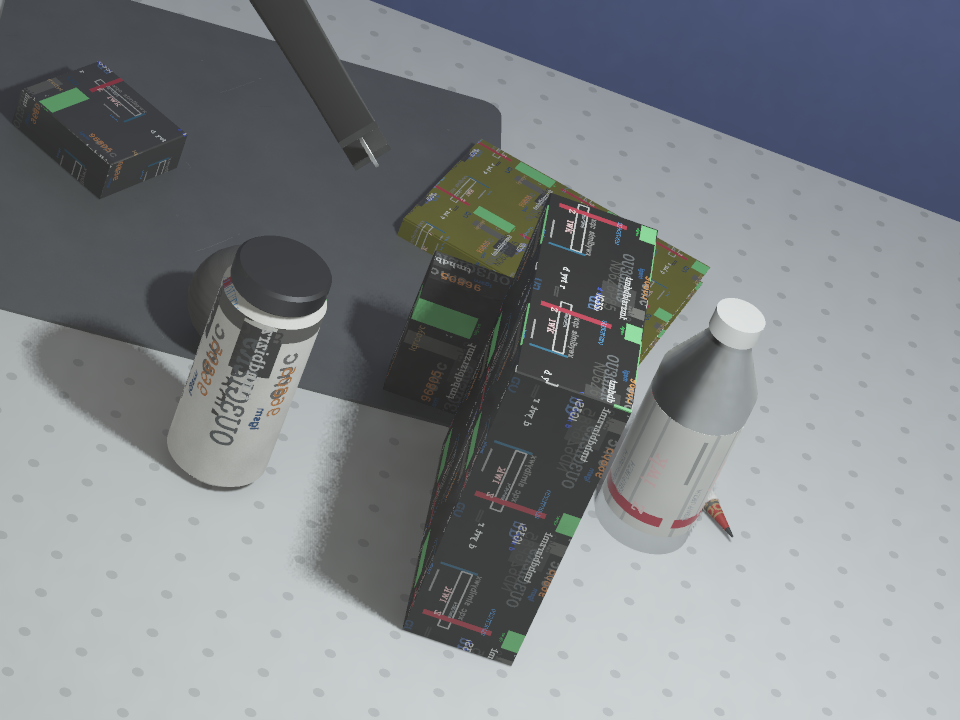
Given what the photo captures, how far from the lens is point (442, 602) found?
1755 mm

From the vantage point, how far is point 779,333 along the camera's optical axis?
210.1 centimetres

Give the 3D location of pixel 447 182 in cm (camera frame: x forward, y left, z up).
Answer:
(207.9, 2.2, 11.7)

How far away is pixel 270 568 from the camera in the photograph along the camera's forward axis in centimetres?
177.5

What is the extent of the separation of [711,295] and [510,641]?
421mm

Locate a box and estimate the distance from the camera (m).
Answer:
[533, 429], 1.672 m

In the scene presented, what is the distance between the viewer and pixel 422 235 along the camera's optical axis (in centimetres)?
203.5

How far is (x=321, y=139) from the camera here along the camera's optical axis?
209.6cm

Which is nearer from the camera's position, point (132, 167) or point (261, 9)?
point (261, 9)

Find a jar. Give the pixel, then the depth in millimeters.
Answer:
(249, 361), 1745 millimeters

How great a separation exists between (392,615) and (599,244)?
0.788 ft

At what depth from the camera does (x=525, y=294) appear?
1.728 meters

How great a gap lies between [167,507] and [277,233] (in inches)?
10.94

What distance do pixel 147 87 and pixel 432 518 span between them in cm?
42.5

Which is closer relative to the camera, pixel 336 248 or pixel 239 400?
pixel 239 400

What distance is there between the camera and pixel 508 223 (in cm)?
206.7

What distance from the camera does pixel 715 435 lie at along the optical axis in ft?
6.005

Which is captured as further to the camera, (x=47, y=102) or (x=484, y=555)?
(x=47, y=102)

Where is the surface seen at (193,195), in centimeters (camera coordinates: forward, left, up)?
(200.6, 18.3, 10.5)
